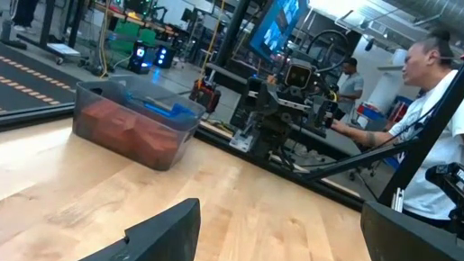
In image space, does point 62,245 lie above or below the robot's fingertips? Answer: Below
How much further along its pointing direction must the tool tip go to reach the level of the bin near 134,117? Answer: About 383 millimeters
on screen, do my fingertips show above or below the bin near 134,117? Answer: Below
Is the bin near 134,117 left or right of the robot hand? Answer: Left
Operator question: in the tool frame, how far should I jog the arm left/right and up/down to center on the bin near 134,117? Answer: Left by 216 millimeters and down by 35 millimeters
